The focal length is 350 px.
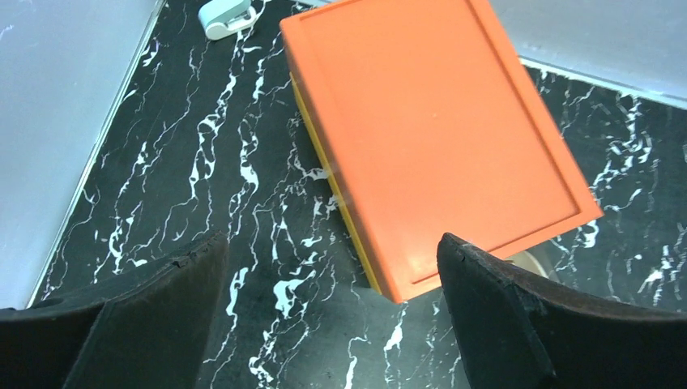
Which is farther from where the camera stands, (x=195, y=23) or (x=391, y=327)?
(x=195, y=23)

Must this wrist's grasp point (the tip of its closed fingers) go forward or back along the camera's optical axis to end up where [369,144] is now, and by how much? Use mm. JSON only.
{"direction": "forward", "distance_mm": 106}

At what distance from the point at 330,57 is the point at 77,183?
13.09 inches

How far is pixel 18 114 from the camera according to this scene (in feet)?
1.087

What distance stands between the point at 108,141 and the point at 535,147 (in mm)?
441

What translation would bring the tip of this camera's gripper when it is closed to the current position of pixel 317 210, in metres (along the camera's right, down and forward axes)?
(-0.019, -0.004, 0.245)

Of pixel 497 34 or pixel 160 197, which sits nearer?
pixel 497 34

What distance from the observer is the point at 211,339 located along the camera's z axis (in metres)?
0.368

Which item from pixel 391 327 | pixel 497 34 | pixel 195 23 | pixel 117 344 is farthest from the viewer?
pixel 195 23

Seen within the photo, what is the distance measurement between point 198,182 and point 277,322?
0.178 meters

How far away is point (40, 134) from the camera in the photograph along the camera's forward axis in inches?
14.05

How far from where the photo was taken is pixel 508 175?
0.832 ft

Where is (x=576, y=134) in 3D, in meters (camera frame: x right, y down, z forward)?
(0.287, -0.075, 0.415)

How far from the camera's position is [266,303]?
1.231 ft

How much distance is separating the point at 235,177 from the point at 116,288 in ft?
1.061

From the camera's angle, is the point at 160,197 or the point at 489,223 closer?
the point at 489,223

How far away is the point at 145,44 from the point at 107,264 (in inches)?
10.55

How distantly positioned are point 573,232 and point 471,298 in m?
0.359

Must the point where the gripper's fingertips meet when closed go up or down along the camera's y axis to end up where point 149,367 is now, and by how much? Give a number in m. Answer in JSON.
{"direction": "down", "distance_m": 0.025}

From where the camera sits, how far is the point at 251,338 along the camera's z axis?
369 millimetres

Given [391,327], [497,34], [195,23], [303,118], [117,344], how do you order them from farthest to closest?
[195,23] > [303,118] > [391,327] > [497,34] > [117,344]

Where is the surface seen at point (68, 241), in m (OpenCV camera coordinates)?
(-0.298, 0.049, 0.384)

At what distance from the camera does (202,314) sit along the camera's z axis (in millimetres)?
122

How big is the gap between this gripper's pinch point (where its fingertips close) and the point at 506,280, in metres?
0.074

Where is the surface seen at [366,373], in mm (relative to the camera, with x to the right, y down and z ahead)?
(31, 183, 364)

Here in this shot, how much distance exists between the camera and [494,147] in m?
0.257

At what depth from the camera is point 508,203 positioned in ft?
0.820
